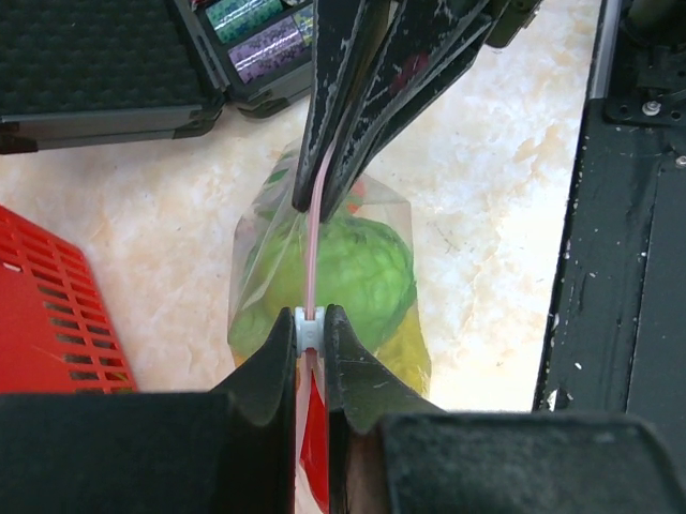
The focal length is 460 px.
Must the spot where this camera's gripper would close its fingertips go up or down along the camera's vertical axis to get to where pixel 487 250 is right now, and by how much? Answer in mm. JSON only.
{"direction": "up", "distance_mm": 26}

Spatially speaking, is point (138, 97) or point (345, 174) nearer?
point (345, 174)

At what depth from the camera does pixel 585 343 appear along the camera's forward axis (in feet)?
1.299

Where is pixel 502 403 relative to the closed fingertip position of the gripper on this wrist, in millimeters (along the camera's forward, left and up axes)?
(249, -143, -104)

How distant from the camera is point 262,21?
441mm

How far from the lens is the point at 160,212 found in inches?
18.84

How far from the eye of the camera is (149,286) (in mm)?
463

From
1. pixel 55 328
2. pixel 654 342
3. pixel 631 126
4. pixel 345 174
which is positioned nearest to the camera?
pixel 345 174

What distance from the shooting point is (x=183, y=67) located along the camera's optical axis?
447 mm

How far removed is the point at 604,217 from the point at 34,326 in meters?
0.471

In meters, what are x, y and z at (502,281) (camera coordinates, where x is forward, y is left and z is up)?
(0.418, -0.140, -0.021)

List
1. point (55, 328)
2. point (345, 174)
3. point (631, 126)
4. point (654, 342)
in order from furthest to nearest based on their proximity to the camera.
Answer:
point (631, 126) → point (654, 342) → point (55, 328) → point (345, 174)

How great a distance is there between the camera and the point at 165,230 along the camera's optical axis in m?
0.473

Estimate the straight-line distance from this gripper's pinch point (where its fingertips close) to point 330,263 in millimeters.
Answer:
42

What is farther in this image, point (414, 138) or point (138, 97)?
point (414, 138)

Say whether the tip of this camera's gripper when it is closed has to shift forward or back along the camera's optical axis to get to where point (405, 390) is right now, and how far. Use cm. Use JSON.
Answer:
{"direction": "back", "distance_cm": 6.5}

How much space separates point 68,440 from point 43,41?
0.483 m

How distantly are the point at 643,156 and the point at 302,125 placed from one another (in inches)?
12.34

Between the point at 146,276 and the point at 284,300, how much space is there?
0.328 meters

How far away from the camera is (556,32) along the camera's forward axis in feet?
1.502

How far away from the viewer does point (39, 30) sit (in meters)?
0.394

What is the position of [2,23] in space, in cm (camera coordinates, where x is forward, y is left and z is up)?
(37.9, 29.5, 20.3)

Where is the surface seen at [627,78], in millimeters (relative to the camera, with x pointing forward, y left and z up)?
(428, -255, 161)

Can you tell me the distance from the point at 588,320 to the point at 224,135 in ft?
1.276

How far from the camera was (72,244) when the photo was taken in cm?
45.7

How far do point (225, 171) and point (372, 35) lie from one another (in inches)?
15.35

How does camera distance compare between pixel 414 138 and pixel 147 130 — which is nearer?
pixel 147 130
